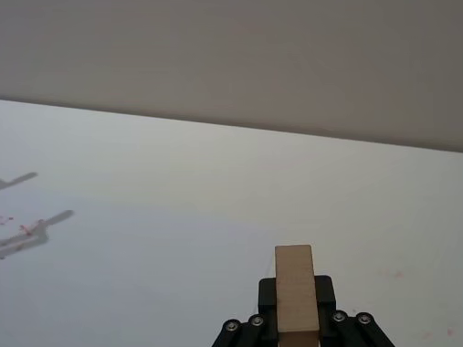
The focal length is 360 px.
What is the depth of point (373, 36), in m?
0.339
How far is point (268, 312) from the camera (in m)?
0.152
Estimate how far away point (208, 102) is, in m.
0.428
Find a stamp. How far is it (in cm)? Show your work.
Pixel: (296, 288)
Edges: (276, 303), (317, 301)
Size in the image = sqrt((317 - 276)^2 + (303 - 301)^2) = 41 px
Real size ≈ 1.7 cm
Distance from the camera = focal length * real size / size in the image = 360 * 1.7 / 41 = 14.9 cm
